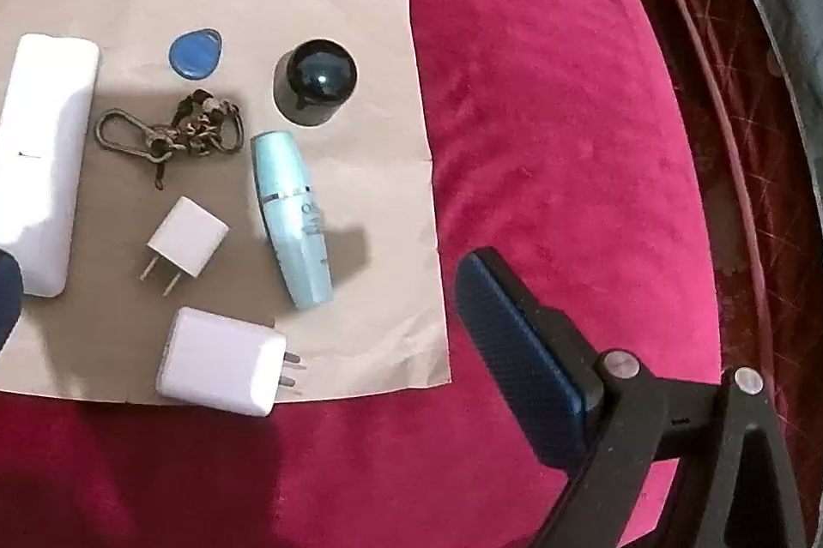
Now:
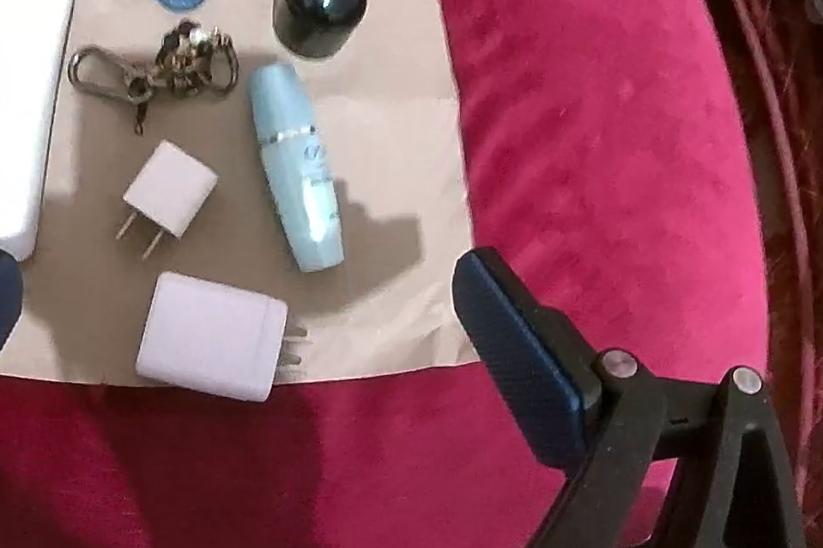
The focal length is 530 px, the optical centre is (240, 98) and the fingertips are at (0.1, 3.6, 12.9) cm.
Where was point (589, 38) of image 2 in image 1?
[554, 105]
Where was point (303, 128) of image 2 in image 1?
[300, 187]
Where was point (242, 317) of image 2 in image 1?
[247, 346]
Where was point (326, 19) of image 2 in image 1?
[321, 94]
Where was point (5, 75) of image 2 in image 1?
[38, 132]
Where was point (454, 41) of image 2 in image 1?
[430, 111]
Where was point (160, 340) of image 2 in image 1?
[178, 365]
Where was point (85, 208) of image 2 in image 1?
[112, 252]
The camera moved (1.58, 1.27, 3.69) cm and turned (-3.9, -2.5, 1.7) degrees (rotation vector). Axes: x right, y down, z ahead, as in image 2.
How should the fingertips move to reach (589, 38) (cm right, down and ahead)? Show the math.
Same point in image 1: (554, 105)
Lens distortion: too large to triangulate
Depth ≈ 27.4 cm
Right of the camera ≈ 21.6 cm
Down from the camera ≈ -3.7 cm
Offset = (right, down, depth) − fingertips = (21.6, -3.7, 27.4) − (0.1, 3.6, 12.9) = (21.5, -7.3, 14.5) cm
Between the fingers? no
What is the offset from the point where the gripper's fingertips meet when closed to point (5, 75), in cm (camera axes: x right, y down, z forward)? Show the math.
Same point in image 1: (38, 132)
Lens distortion: too large to triangulate
Depth ≈ 22.1 cm
Right of the camera ≈ -10.5 cm
Down from the camera ≈ -1.0 cm
Offset = (right, down, depth) − fingertips = (-10.5, -1.0, 22.1) − (0.1, 3.6, 12.9) = (-10.6, -4.6, 9.2) cm
Between the fingers? no
